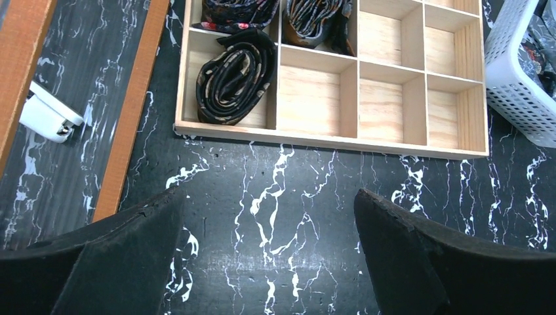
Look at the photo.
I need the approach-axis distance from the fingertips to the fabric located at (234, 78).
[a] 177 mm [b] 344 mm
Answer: a
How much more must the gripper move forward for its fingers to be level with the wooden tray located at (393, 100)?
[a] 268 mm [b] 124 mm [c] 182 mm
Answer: a
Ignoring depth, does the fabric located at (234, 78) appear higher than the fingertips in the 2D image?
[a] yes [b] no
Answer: a
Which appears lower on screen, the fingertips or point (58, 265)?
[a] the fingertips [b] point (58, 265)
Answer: b
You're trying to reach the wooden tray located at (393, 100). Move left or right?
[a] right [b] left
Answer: a
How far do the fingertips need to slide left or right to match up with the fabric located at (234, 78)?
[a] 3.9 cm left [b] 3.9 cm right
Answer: a
